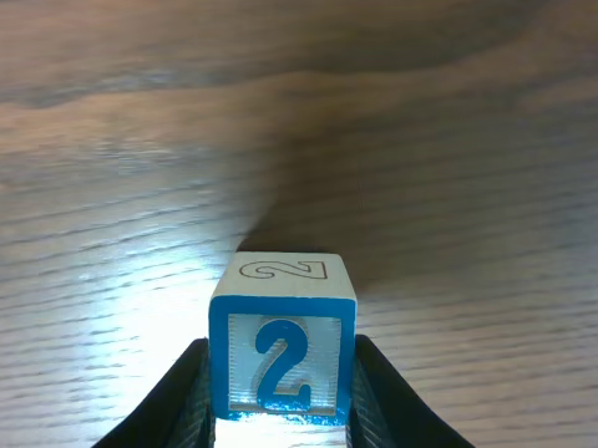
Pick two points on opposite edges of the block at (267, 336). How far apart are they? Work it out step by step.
Physical span ≈ 2.9 cm
Opposite edges: (210, 335), (354, 340)
Span in the image = √((354 - 210)² + (340 - 335)²) = 144 px
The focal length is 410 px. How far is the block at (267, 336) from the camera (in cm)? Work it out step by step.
Depth = focal length · physical span / span in the image = 410 · 2.9 / 144 = 8.3 cm
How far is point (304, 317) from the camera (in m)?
0.079
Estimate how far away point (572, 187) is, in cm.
10.0
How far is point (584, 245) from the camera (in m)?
0.104
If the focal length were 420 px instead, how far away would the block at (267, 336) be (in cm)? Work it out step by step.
Depth = focal length · physical span / span in the image = 420 · 2.9 / 144 = 8.5 cm
